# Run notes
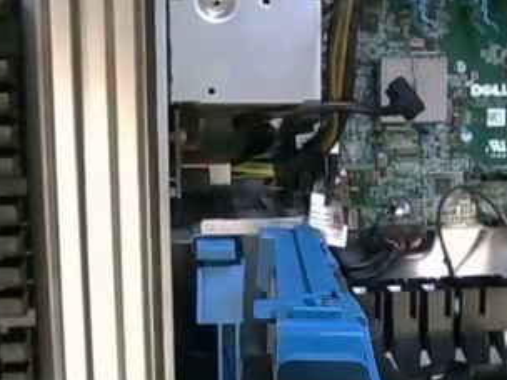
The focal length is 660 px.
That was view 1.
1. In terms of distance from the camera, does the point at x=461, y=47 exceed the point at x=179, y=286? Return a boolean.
true
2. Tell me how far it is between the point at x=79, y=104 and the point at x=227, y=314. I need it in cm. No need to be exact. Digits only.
20
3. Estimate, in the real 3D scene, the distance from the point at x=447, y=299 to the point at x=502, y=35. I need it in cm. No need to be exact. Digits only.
18
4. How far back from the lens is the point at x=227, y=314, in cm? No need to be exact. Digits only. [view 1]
29
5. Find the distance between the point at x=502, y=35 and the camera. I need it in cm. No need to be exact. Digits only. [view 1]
43
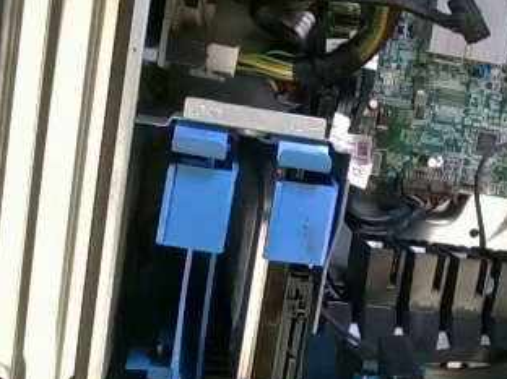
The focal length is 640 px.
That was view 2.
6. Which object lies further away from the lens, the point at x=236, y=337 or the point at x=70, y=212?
point at x=70, y=212
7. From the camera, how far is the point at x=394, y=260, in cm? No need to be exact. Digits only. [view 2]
28
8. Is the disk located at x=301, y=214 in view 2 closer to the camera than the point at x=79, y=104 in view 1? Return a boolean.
true
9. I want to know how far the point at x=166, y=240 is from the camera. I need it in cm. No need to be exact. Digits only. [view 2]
20
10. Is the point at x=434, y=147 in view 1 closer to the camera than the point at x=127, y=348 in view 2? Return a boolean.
false
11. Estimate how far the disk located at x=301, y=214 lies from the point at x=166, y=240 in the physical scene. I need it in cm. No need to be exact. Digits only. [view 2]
4
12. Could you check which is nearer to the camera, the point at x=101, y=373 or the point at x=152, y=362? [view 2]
point at x=101, y=373
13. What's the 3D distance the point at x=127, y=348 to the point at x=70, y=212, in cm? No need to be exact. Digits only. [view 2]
13
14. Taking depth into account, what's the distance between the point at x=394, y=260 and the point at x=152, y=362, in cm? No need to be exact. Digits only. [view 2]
11
